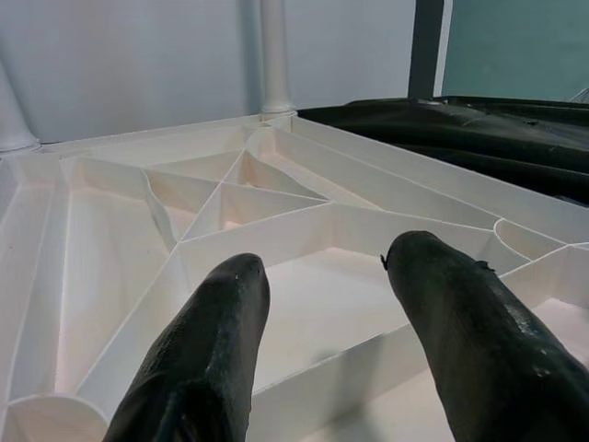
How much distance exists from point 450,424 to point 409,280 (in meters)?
0.032

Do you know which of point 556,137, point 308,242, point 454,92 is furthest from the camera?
point 454,92

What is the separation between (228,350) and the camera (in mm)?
63

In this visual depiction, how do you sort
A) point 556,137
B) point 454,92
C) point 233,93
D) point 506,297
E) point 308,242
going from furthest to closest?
point 454,92, point 233,93, point 556,137, point 308,242, point 506,297

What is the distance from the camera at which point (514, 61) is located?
823 millimetres

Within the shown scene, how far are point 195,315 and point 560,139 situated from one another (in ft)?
1.552

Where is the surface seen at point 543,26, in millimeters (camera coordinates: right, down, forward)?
(537, -433, 814)

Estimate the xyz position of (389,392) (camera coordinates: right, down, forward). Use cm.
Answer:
(3.3, 6.4, 13.8)

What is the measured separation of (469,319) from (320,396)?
0.073 m

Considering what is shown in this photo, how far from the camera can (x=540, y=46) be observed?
2.708ft

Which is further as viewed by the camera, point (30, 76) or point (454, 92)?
point (454, 92)

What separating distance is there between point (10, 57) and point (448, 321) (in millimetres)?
600

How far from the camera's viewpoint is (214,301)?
70 mm

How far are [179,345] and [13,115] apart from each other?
45.2 centimetres

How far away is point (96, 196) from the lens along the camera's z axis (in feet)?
1.125

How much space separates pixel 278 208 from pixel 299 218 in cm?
3.5

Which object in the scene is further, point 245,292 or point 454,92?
point 454,92

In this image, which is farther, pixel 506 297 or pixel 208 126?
pixel 208 126

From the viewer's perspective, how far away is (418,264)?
0.289 ft

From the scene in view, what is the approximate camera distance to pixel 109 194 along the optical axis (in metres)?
0.342

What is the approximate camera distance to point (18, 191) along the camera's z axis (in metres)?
0.320

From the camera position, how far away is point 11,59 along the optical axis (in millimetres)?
463

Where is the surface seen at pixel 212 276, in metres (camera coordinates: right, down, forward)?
(-0.019, 0.012, 0.081)
